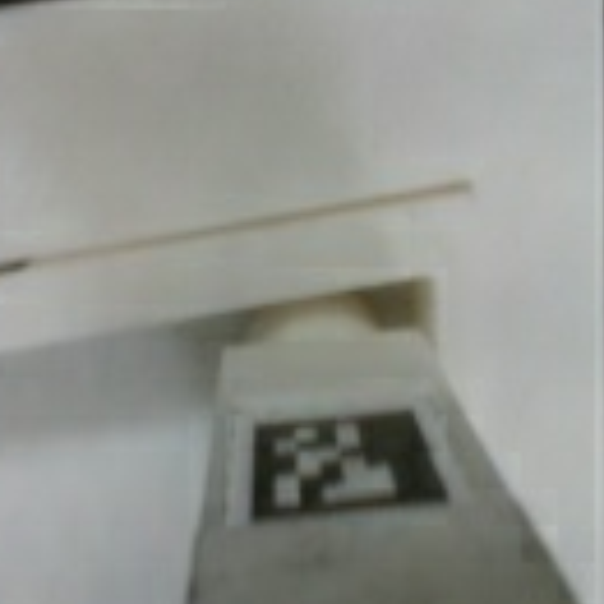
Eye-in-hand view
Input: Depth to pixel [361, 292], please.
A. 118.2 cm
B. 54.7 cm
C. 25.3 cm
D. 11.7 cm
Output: D. 11.7 cm
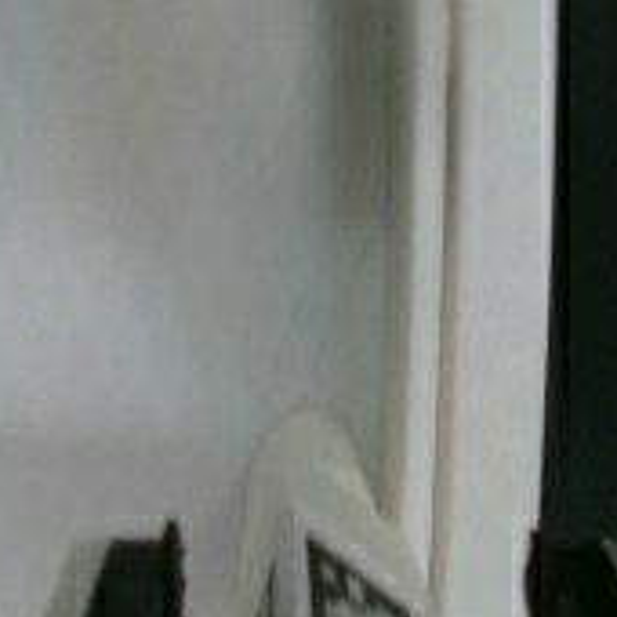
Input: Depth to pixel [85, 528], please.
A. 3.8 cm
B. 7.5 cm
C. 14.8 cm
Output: C. 14.8 cm
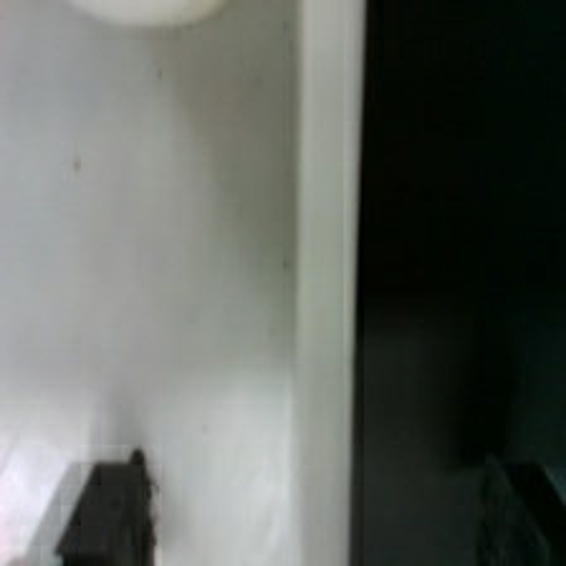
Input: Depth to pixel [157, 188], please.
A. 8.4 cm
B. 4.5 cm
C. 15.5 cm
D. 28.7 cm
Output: A. 8.4 cm
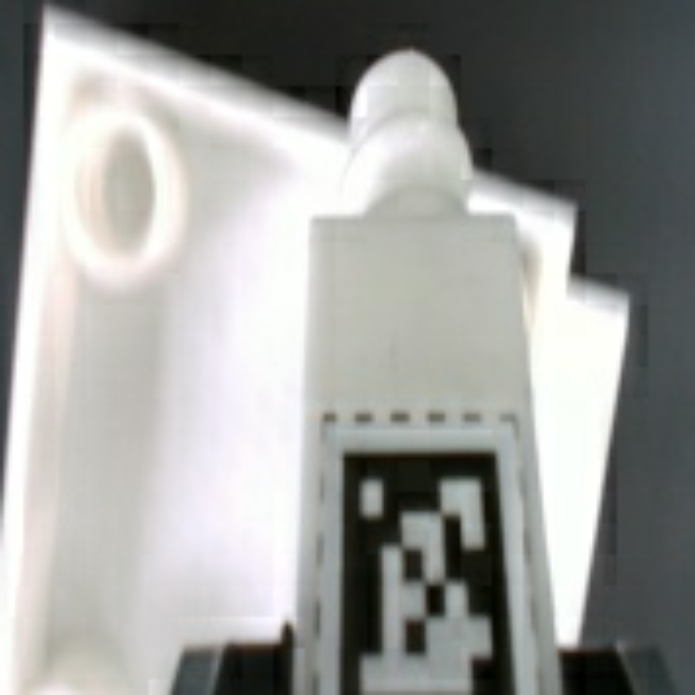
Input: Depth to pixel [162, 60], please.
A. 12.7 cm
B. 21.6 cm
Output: B. 21.6 cm
